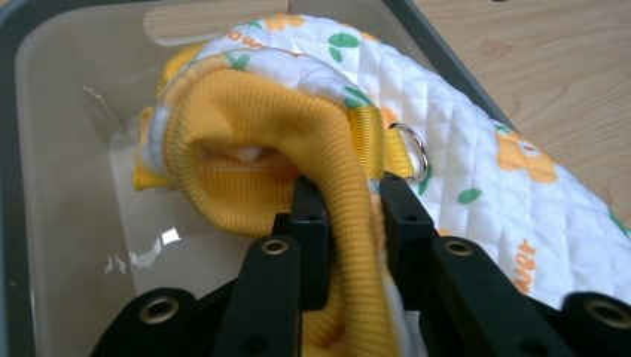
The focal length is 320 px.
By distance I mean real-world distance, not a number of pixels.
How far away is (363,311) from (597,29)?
46.3 cm

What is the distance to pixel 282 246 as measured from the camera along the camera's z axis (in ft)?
0.23

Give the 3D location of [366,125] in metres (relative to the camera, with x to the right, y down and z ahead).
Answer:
(0.014, -0.015, 0.091)

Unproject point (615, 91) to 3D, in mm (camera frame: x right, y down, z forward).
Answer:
(291, -85, 312)

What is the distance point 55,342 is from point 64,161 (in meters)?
0.08

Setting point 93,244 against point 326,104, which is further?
point 93,244

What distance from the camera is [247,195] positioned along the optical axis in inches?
3.90

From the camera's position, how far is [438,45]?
0.546 feet

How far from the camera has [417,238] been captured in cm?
7.6

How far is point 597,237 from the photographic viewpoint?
0.320 ft

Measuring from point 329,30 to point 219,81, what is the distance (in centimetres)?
6.1

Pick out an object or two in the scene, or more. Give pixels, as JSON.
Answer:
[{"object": "metal ring", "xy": [412, 149]}]

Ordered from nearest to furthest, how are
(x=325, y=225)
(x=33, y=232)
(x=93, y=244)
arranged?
(x=325, y=225) < (x=33, y=232) < (x=93, y=244)

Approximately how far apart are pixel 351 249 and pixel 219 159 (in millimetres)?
48

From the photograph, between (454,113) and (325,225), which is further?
(454,113)

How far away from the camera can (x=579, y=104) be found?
0.30 metres

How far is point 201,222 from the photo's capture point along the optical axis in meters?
0.19

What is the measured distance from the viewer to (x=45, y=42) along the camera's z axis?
14.4cm
